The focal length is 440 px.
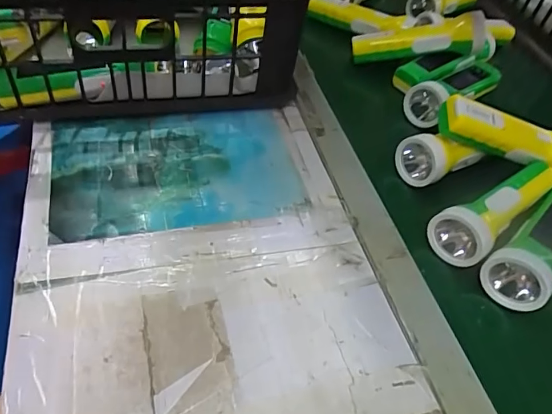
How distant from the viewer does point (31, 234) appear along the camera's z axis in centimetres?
37.6

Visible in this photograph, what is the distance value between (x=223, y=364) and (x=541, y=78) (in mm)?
708

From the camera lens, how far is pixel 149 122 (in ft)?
1.585

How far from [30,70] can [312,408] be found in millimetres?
406

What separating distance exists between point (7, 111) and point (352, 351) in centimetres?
41.2

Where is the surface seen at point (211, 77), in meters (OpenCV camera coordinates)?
(-0.073, -0.146, 0.498)

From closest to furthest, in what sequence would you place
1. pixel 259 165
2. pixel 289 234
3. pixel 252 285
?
pixel 252 285 → pixel 289 234 → pixel 259 165

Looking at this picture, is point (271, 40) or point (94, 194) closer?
point (94, 194)

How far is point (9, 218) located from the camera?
4.286 ft

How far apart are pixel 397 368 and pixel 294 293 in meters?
0.098

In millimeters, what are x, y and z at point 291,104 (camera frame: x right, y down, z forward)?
(18, -126, 546)

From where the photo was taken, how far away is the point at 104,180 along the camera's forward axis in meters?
0.426

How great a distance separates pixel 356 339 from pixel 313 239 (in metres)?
0.099

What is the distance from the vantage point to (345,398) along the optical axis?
32.8cm

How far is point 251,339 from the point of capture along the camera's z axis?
34.6 centimetres

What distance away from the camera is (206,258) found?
0.389 m

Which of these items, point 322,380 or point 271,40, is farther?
point 271,40

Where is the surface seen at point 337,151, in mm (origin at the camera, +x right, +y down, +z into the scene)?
(68, -62, 504)

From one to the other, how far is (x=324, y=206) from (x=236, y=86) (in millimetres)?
181

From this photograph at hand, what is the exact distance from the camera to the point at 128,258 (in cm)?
37.4

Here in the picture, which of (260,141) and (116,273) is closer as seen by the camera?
(116,273)

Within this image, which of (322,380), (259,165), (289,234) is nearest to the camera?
(322,380)

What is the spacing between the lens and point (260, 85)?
1.724 feet
